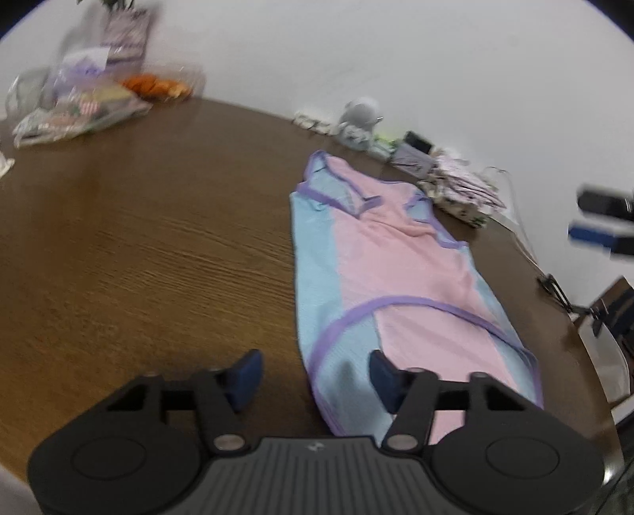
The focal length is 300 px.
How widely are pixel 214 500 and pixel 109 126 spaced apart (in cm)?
55.2

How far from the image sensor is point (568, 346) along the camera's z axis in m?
0.393

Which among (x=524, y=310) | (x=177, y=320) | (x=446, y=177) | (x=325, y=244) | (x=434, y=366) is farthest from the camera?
(x=446, y=177)

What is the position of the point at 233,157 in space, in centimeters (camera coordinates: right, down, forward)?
(-12.2, -18.7, 39.3)

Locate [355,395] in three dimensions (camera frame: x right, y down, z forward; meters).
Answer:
(0.026, 0.076, 0.196)

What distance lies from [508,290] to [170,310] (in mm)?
481

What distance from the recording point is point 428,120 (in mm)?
643

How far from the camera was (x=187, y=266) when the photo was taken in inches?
8.81

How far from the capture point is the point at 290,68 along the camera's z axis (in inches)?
23.10

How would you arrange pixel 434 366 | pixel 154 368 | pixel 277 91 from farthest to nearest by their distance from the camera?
pixel 277 91 > pixel 434 366 > pixel 154 368

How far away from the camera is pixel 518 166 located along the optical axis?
0.674 meters

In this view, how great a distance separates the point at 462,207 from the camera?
524 millimetres

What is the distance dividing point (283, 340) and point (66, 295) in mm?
170

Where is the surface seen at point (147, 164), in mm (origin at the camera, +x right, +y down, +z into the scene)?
(-214, -153, 308)

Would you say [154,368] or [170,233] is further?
[170,233]

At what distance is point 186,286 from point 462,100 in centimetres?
77.4

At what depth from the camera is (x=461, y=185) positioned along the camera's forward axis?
1.643 feet

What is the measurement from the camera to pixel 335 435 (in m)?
0.168

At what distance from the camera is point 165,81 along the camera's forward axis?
52.5 cm

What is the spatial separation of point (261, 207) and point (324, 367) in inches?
7.81

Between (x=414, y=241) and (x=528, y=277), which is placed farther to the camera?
(x=528, y=277)

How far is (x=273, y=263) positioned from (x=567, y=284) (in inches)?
49.84

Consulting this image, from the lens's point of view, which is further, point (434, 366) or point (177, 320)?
point (434, 366)
